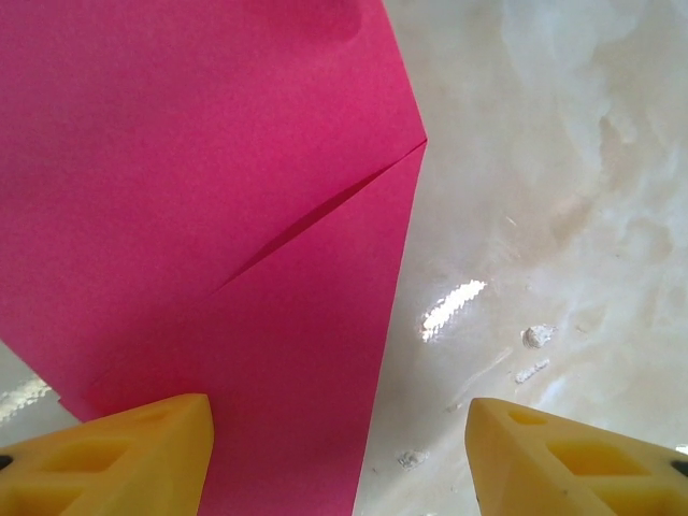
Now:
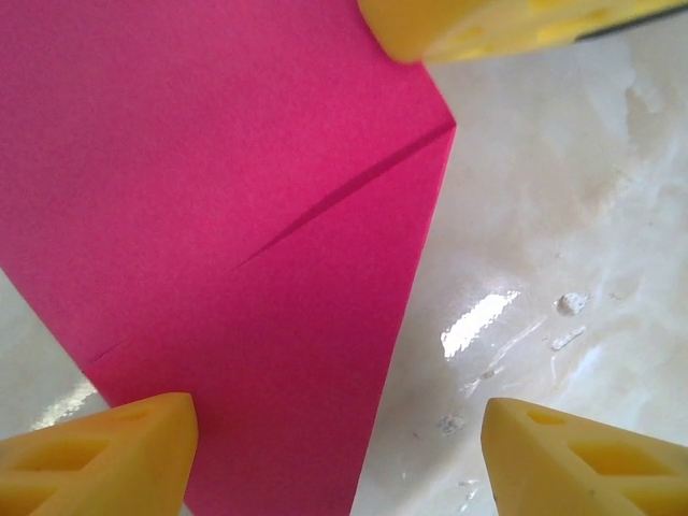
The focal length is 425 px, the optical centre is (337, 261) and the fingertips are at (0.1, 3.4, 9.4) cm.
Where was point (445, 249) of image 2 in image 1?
[417, 277]
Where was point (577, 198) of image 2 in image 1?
[548, 228]
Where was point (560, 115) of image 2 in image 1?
[535, 142]
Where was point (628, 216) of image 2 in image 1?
[597, 248]
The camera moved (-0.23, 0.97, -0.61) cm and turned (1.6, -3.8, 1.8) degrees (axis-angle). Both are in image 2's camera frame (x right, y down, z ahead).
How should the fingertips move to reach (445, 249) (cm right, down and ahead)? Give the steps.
Match in image 1: (417, 277)
Lens distortion: small
Corrected for the turn = (417, 277) rotated by (-1.6, 3.8, -1.8) degrees = (447, 286)
Disparity in y = 286 - 249 = 37 px
Pixels from centre = 286 - 261 = 25 px
Depth = (focal length * move down - pixels from centre * move ahead) / disparity = (425 * 0.97 - 25 * (-0.61)) / 37 = (412.25 - (-15.25)) / 37 = 427.5 / 37 = 11.6 cm
Right of the camera = (x - centre x) * depth / focal length = (445 - 337) * 11.6 / 425 = 2.9 cm
Down from the camera = (y - centre y) * depth / focal length = (249 - 261) * 11.6 / 425 = -0.3 cm
From the fingertips = (right, down, depth) - fingertips = (2.9, -0.3, 11.6) - (0.1, 3.4, 9.4) = (2.8, -3.7, 2.2) cm
Would closing now pinch that exact spot? no
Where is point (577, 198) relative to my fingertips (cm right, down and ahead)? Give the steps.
Match in image 1: (548, 228)
Lens distortion: small
Corrected for the turn = (548, 228) rotated by (-1.6, 3.8, -1.8) degrees = (583, 232)
Disparity in y = 232 - 198 = 34 px
Pixels from centre = 232 - 261 = -29 px
Depth = (focal length * move down - pixels from centre * move ahead) / disparity = (425 * 0.97 - (-29) * (-0.61)) / 34 = (412.25 - 17.69) / 34 = 394.56 / 34 = 11.6 cm
Right of the camera ~ 6.7 cm
Down from the camera ~ -1.8 cm
From the fingertips = (right, down, depth) - fingertips = (6.7, -1.8, 11.6) - (0.1, 3.4, 9.4) = (6.6, -5.2, 2.2) cm
Would closing now pinch that exact spot? no
